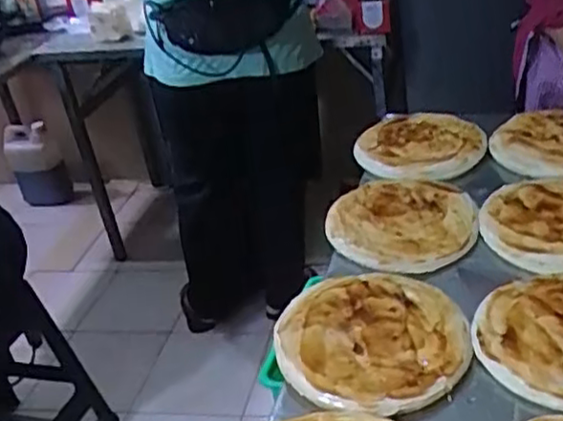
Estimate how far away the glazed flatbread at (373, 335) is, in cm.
71.7
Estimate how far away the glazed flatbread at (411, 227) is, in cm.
89.0
